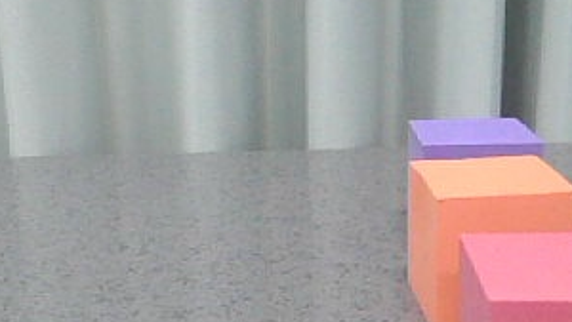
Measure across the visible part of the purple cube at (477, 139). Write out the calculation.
Real span ≈ 6.6 cm
Opposite edges: (410, 139), (542, 139)
Span in the image = 542 - 410 = 132 px
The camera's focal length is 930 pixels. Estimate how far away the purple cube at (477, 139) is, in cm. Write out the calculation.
Distance from the camera = focal length * real span / span in the image = 930 * 6.6 / 132 = 46.5 cm
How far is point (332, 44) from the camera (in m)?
0.69
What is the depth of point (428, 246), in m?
0.41
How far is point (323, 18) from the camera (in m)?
0.69
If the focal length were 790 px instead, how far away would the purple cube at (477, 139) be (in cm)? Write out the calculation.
Distance from the camera = focal length * real span / span in the image = 790 * 6.6 / 132 = 39.5 cm
